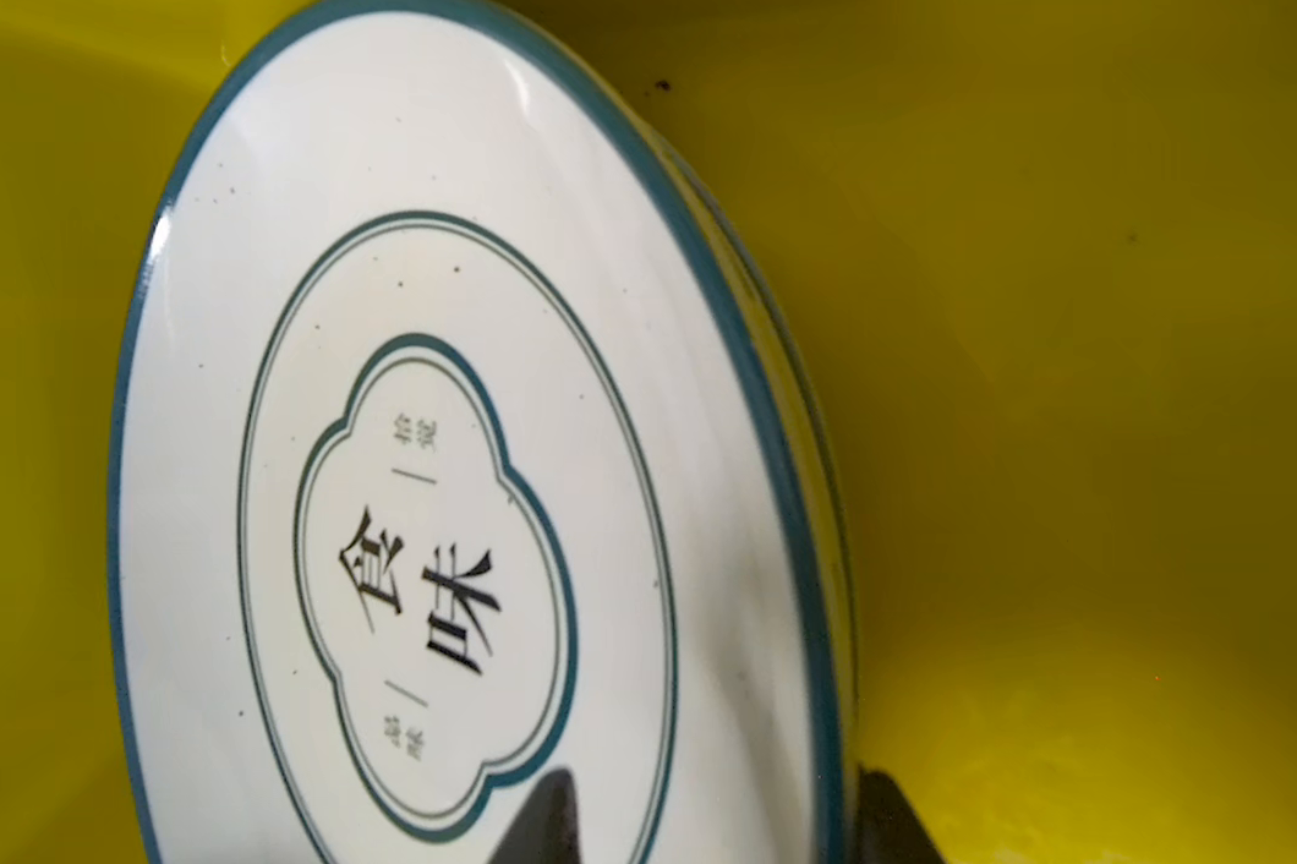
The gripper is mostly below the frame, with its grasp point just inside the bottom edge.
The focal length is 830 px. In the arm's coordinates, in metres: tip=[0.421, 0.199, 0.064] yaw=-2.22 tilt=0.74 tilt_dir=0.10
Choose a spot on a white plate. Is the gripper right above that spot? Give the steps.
White plate: at (479, 528)
Where the gripper would land: (758, 778)
Error right in the image ≈ -0.063 m
Error up in the image ≈ 0.024 m
Image right, in the arm's axes = (cos(yaw), sin(yaw)) = (cos(-2.22), sin(-2.22)) = (-0.605, -0.797)
Image up, in the arm's axes = (-sin(yaw), cos(yaw)) = (0.797, -0.605)
Move = error right · image right + error up · image up = -0.063 · (-0.605, -0.797) + 0.024 · (0.797, -0.605) = (0.057, 0.036) m
Target = tip + move = (0.421, 0.199) + (0.057, 0.036) = (0.478, 0.235) m
Length of the move = √(0.057² + 0.036²) = 0.067 m
Lined up (within 0.02 m)? 0.067 ≥ 0.02, so no
